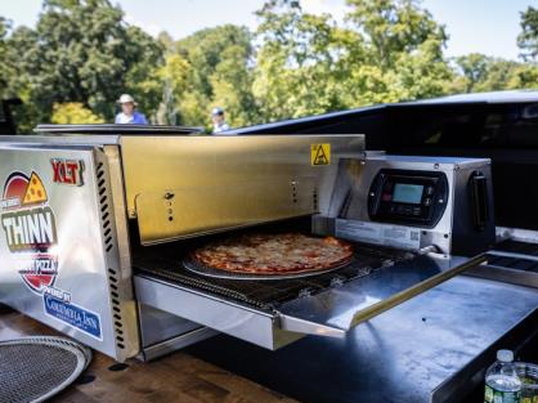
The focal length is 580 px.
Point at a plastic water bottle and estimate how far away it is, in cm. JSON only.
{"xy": [502, 402], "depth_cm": 101.3}
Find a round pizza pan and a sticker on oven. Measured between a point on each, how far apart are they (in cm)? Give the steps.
Round pizza pan: at (256, 276), depth ≈ 104.2 cm
Sticker on oven: at (30, 229), depth ≈ 112.8 cm
Difference across the image ≈ 46.5 cm
Depth difference = 112.8 - 104.2 = 8.6 cm
Distance = √(difference across the image² + depth difference²) = √(46.5² + 8.6²) = 47.3 cm
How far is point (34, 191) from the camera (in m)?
1.091
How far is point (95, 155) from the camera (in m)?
0.945
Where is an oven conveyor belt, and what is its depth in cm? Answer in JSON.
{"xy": [264, 287], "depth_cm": 98.7}
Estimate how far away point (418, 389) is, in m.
1.079
